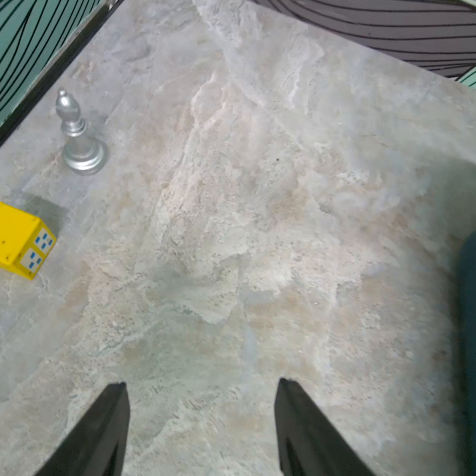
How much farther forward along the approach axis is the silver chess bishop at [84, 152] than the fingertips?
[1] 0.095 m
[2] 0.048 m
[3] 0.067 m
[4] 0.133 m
4

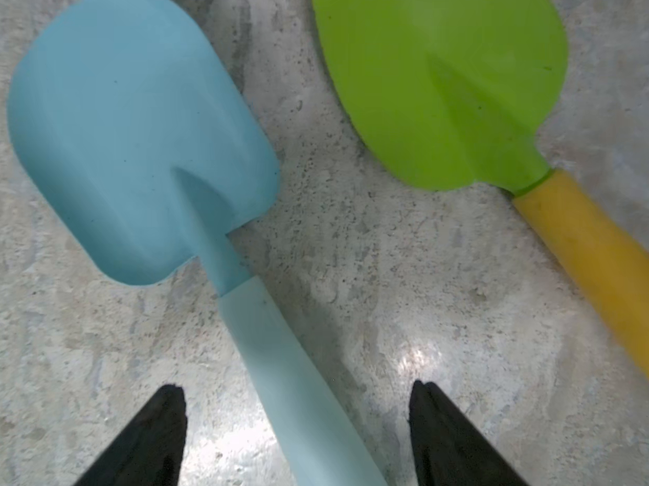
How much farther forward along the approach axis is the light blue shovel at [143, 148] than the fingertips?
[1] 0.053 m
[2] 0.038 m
1

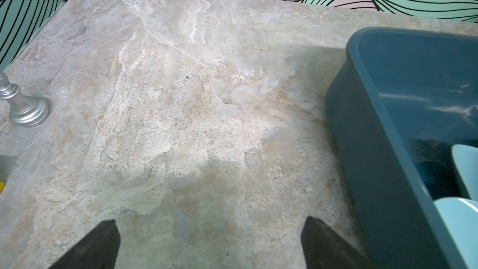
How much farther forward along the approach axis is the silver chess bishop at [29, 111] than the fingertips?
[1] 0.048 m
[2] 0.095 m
2

